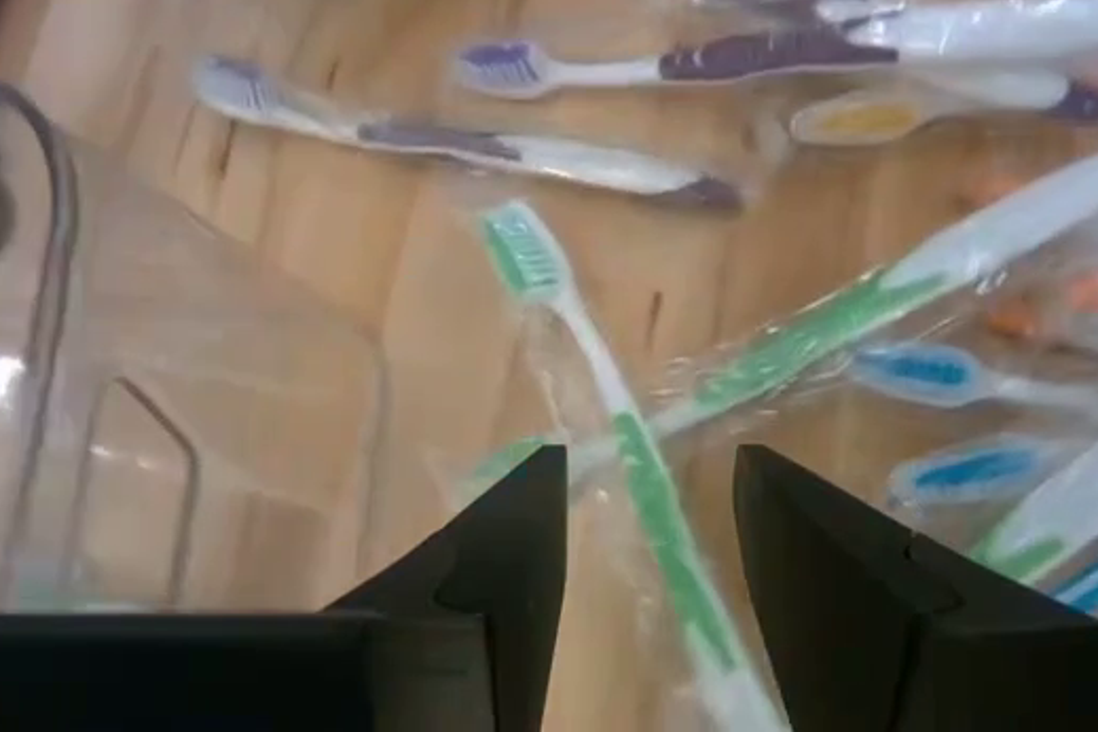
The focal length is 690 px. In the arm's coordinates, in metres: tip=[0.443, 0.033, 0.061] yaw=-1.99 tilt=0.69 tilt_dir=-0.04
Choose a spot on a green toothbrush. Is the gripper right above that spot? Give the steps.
Green toothbrush: pixel (650, 489)
Going straight down, the gripper lands at: (717, 504)
Gap right in the image ~ -0.017 m
Gap up in the image ~ 0.003 m
Image right, in the arm's axes = (cos(yaw), sin(yaw)) = (cos(-1.99), sin(-1.99)) = (-0.407, -0.913)
Image up, in the arm's axes = (-sin(yaw), cos(yaw)) = (0.913, -0.407)
Move = gap right * image right + gap up * image up = -0.017 * (-0.407, -0.913) + 0.003 * (0.913, -0.407) = (0.010, 0.014) m
Goal = tip + move = (0.443, 0.033) + (0.010, 0.014) = (0.453, 0.047) m
Length of the move = sqrt(0.010**2 + 0.014**2) = 0.017 m
Lined up (within 0.02 m)? 0.017 < 0.02, so yes
